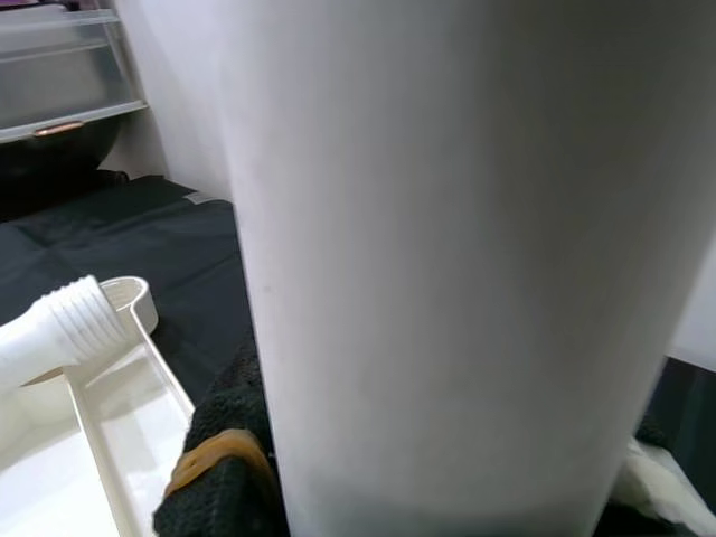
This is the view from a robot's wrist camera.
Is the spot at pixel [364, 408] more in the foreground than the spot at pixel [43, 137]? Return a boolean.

True

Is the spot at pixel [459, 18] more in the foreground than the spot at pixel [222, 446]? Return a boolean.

True

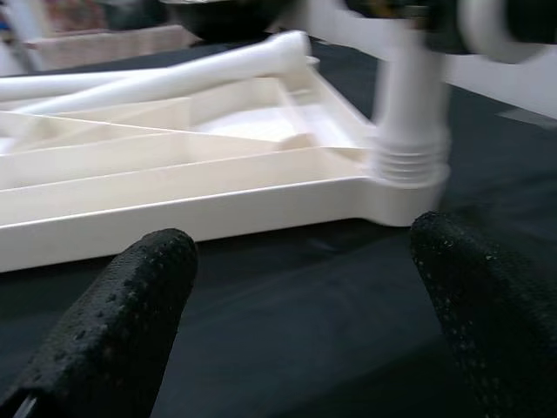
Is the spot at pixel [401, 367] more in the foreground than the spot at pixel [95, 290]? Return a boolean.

False

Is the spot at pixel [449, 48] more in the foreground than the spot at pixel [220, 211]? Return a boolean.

True

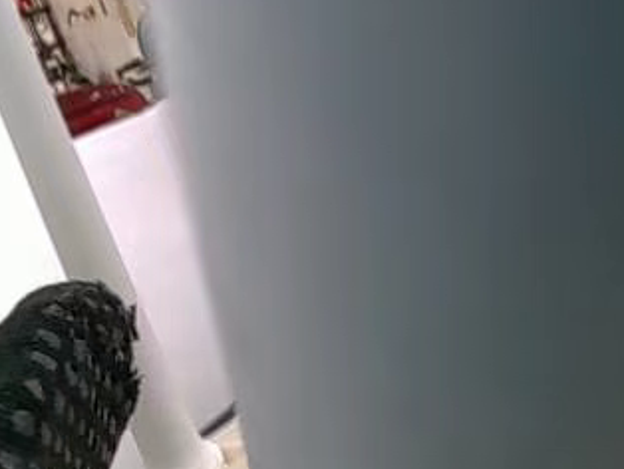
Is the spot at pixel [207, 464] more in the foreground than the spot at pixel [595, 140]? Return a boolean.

False

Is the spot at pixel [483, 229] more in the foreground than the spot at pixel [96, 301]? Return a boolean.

True

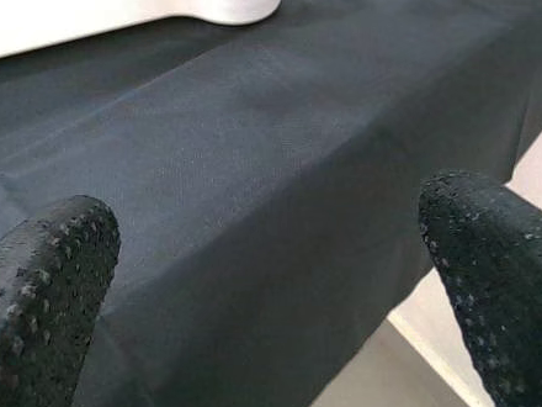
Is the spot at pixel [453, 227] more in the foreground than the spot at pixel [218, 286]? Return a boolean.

True

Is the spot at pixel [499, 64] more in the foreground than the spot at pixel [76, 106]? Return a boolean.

False

